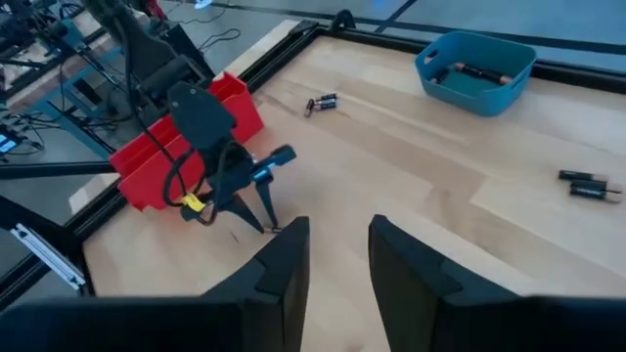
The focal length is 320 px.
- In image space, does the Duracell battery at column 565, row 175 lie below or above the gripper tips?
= above
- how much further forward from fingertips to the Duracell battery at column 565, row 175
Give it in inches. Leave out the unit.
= 9.9
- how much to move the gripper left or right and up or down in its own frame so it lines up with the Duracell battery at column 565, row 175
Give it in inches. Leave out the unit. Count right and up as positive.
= (11.3, -3.0)
